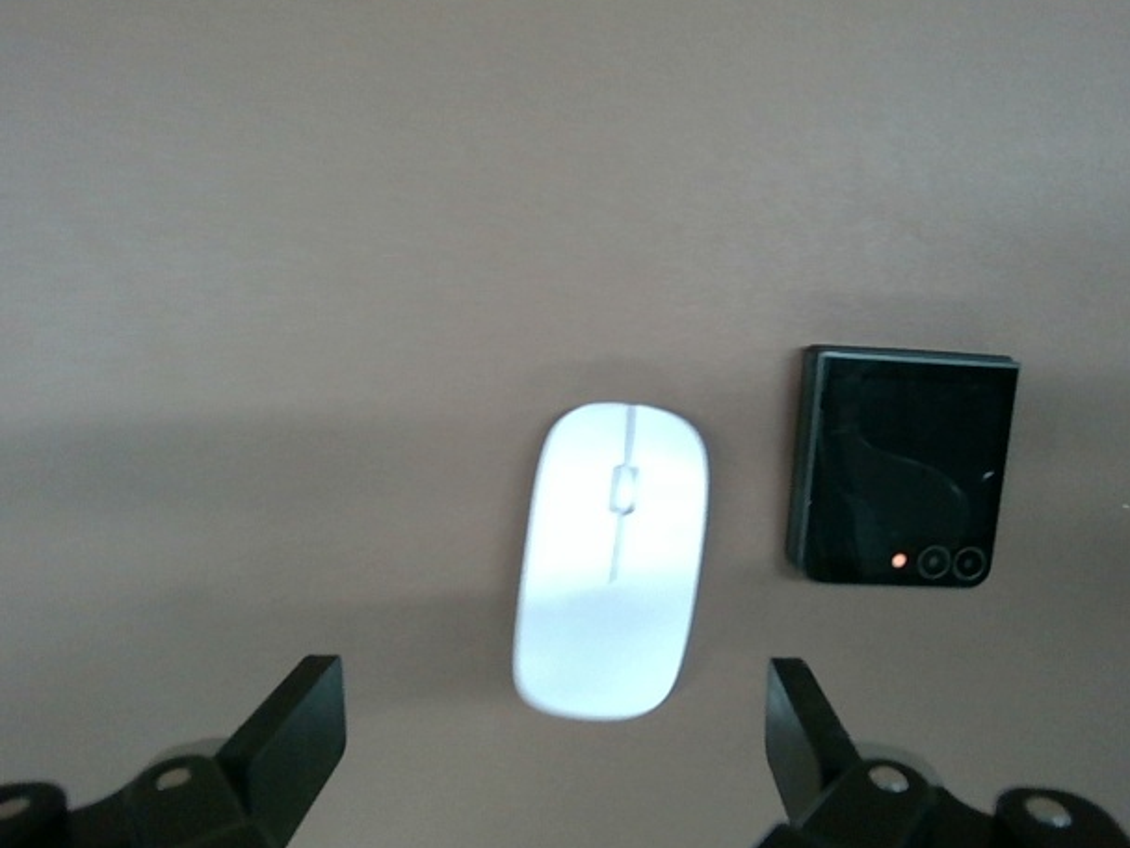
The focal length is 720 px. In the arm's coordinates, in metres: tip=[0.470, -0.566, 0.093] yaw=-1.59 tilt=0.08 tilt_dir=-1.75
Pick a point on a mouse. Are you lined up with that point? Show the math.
Mouse: pixel (612, 556)
Spot straight below the gripper: (552, 596)
Error right in the image ≈ 0.019 m
Error up in the image ≈ 0.012 m
Image right, in the arm's axes = (cos(yaw), sin(yaw)) = (cos(-1.59), sin(-1.59)) = (-0.019, -1.000)
Image up, in the arm's axes = (-sin(yaw), cos(yaw)) = (1.000, -0.019)
Move = error right · image right + error up · image up = 0.019 · (-0.019, -1.000) + 0.012 · (1.000, -0.019) = (0.012, -0.019) m
New position = tip + move = (0.470, -0.566) + (0.012, -0.019) = (0.482, -0.585) m
Distance to move = √(0.012² + (-0.019)²) = 0.022 m
Lined up (within 0.02 m)? 0.022 ≥ 0.02, so no
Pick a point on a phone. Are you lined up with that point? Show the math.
Phone: pixel (906, 462)
Spot straight below the gripper: (552, 596)
Error right in the image ≈ 0.122 m
Error up in the image ≈ 0.039 m
Image right, in the arm's axes = (cos(yaw), sin(yaw)) = (cos(-1.59), sin(-1.59)) = (-0.019, -1.000)
Image up, in the arm's axes = (-sin(yaw), cos(yaw)) = (1.000, -0.019)
Move = error right · image right + error up · image up = 0.122 · (-0.019, -1.000) + 0.039 · (1.000, -0.019) = (0.037, -0.123) m
New position = tip + move = (0.470, -0.566) + (0.037, -0.123) = (0.507, -0.689) m
Distance to move = √(0.037² + (-0.123)²) = 0.128 m
Lined up (within 0.02 m)? 0.128 ≥ 0.02, so no
